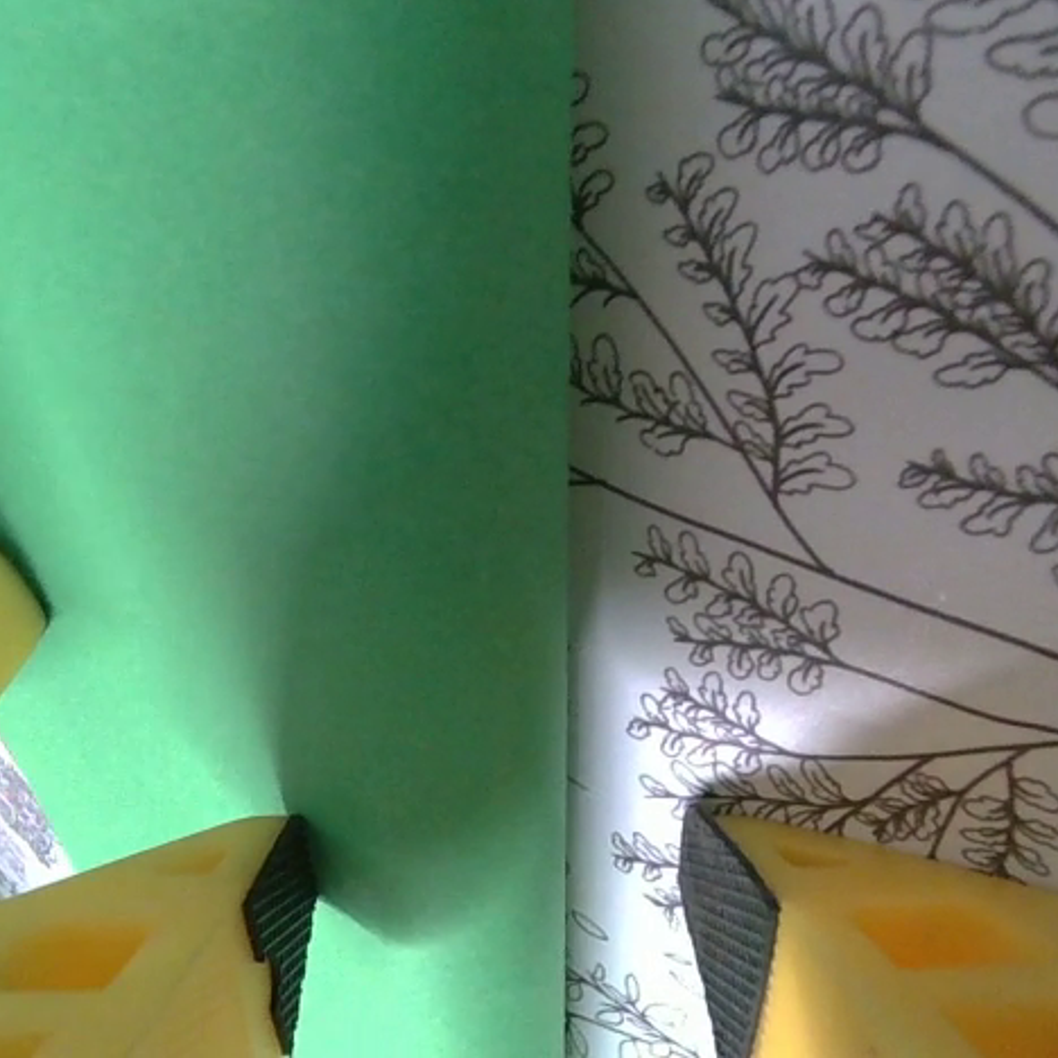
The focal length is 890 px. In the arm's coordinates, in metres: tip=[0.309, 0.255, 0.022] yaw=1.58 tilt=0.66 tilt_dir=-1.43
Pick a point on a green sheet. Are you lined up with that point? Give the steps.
Green sheet: at (175, 267)
Spot straight below the gripper: (514, 841)
Error right in the picture ≈ -0.029 m
Error up in the picture ≈ 0.058 m
Picture right, in the arm's axes = (cos(yaw), sin(yaw)) = (cos(1.58), sin(1.58)) = (-0.009, 1.000)
Picture up, in the arm's axes = (-sin(yaw), cos(yaw)) = (-1.000, -0.009)
Move = error right × picture right + error up × picture up = -0.029 × (-0.009, 1.000) + 0.058 × (-1.000, -0.009) = (-0.058, -0.030) m
Target = tip + move = (0.309, 0.255) + (-0.058, -0.030) = (0.251, 0.225) m
Length of the move = √((-0.058)² + (-0.030)²) = 0.065 m
Lined up (within 0.02 m)? 0.065 ≥ 0.02, so no
